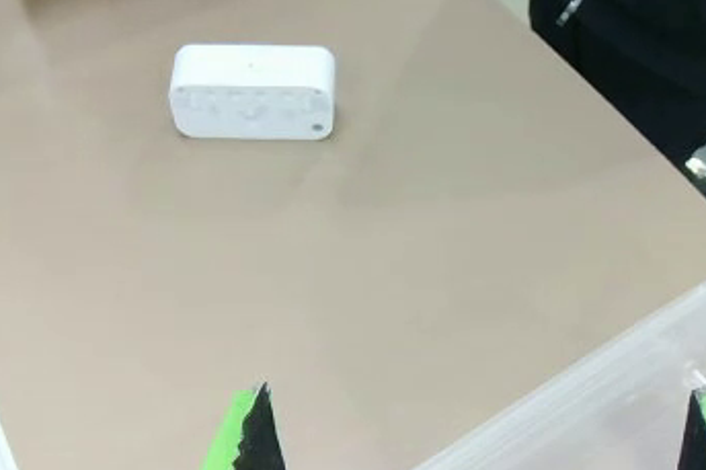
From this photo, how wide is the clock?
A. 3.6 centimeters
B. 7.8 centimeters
B
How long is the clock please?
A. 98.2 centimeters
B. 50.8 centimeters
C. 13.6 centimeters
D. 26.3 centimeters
C
